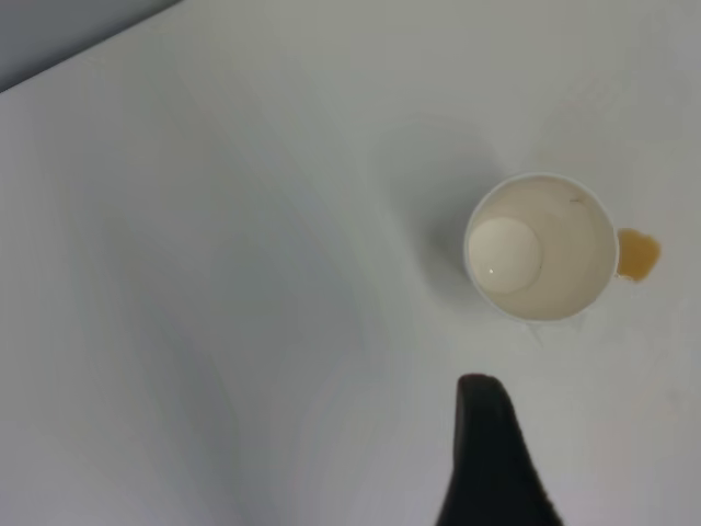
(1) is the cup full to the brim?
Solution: no, it isn't
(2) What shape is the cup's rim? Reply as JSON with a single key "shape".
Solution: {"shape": "round"}
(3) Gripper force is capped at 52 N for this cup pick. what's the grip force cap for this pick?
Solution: 52 N
(4) Would you say the cup located at column 543, row 247 lies more than 30 centimetres from where the camera is?
Solution: yes
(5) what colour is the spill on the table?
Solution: orange-brown
(6) how far away is the spot at column 530, row 60 from the camera in this shot
Report lengths in cm. Round it. Write numbers in words.
Solution: fifty-three centimetres
